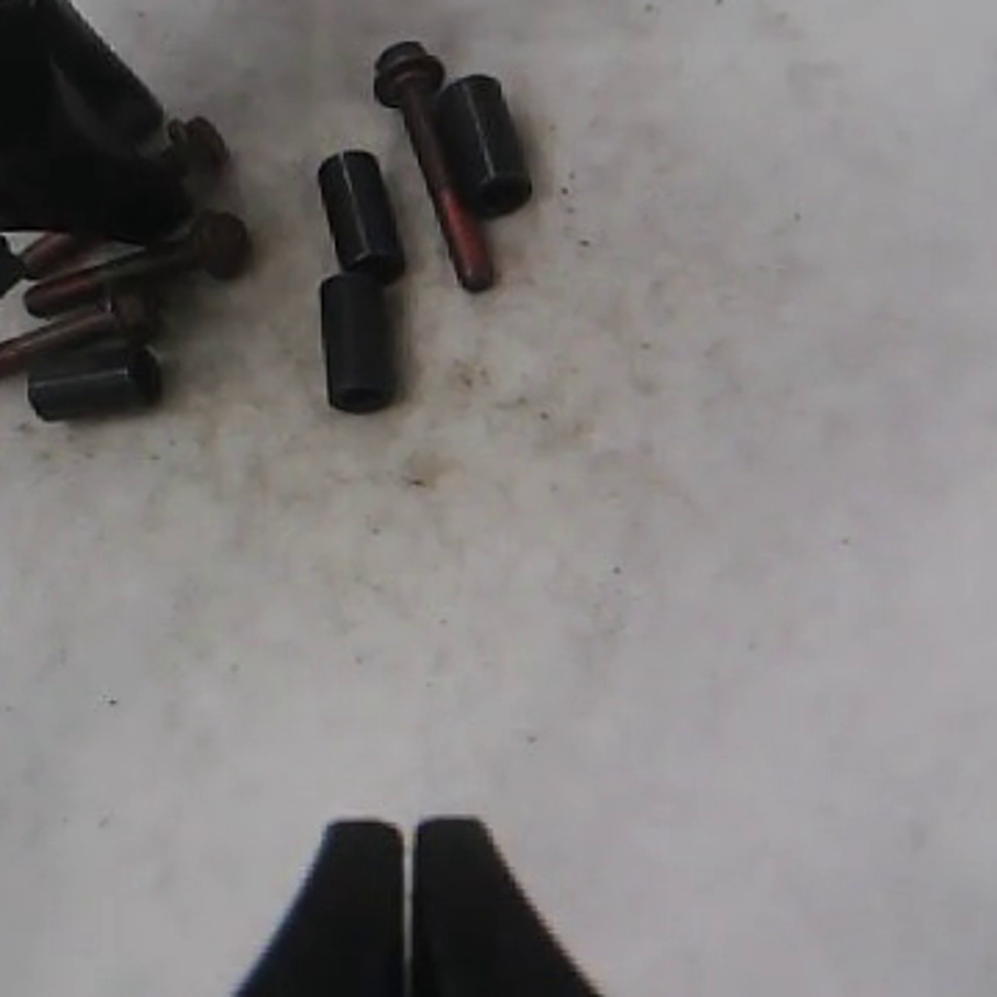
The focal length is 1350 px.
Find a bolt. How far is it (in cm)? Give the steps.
Position in the image: (408, 76)
Edges: (400, 42), (460, 284)
Size in the image = sqrt((460 - 400)^2 + (284 - 42)^2) = 249 px
Physical size ≈ 7.2 cm
Depth = focal length * physical size / size in the image = 1350 * 7.2 / 249 = 39.0 cm
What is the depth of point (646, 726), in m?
0.316
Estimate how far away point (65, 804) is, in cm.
36.7
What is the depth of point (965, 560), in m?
0.300
